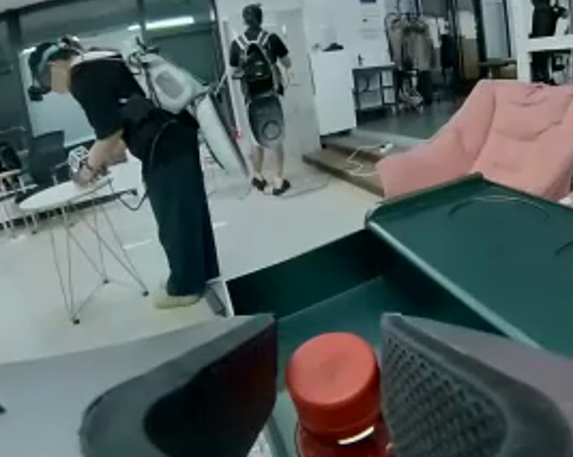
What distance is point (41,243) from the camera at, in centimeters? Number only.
281.2
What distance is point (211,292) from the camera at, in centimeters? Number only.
174.8
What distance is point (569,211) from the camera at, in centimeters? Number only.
20.1
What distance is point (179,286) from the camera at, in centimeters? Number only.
170.1
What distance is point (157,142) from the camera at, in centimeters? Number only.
133.9
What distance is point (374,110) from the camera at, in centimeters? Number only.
438.2
